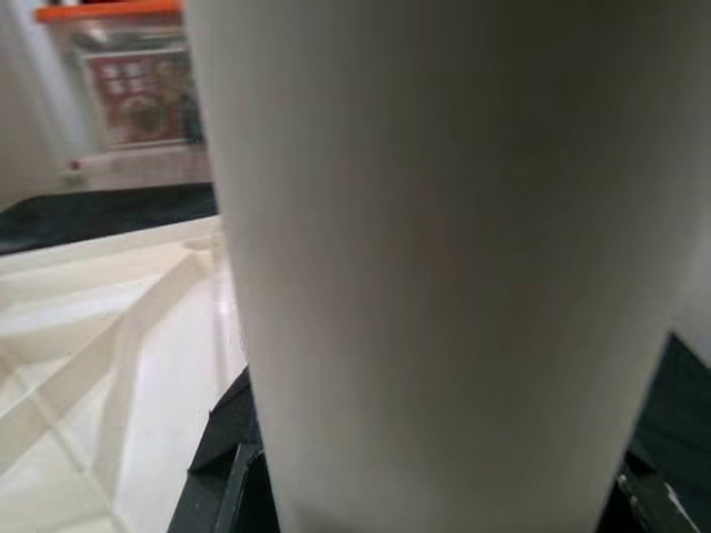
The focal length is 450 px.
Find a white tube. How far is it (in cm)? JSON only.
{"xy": [443, 267], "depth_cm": 4.4}
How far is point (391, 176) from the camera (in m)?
0.04
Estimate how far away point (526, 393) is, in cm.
5.0
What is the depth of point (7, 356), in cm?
35.6
